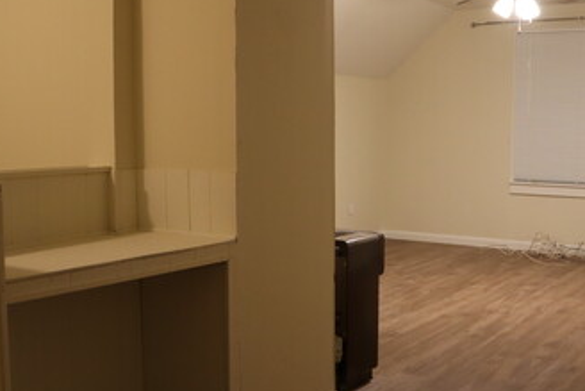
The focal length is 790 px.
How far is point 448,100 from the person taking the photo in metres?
8.25

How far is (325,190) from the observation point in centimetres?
337

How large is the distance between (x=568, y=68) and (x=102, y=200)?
18.9 ft

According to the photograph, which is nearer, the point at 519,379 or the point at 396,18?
the point at 519,379

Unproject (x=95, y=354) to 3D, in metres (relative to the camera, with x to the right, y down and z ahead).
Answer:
(-0.74, 0.60, 2.99)

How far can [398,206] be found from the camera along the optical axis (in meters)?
8.70

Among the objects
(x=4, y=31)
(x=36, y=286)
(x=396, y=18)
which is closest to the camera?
(x=36, y=286)

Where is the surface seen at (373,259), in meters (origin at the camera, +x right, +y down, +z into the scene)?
(0.42, 0.33, 4.01)

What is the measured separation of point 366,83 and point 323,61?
512 cm

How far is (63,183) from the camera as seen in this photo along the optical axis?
2.92 meters

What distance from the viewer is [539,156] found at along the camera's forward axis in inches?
305

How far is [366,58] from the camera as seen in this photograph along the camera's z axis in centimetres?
790

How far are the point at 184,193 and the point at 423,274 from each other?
4.07 m

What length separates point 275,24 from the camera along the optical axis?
9.99 ft

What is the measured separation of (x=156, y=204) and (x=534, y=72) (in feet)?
18.4

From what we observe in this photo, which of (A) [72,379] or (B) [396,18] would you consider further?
(B) [396,18]

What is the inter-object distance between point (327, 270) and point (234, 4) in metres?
1.22

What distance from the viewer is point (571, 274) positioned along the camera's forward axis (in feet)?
21.8

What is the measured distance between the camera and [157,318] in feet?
10.2

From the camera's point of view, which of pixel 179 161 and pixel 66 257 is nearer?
pixel 66 257

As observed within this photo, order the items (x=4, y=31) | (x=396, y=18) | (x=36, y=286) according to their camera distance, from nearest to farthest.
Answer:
1. (x=36, y=286)
2. (x=4, y=31)
3. (x=396, y=18)

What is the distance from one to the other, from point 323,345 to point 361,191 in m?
5.09

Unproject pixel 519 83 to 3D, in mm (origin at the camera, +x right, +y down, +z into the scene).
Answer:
(2293, -1132, 7806)
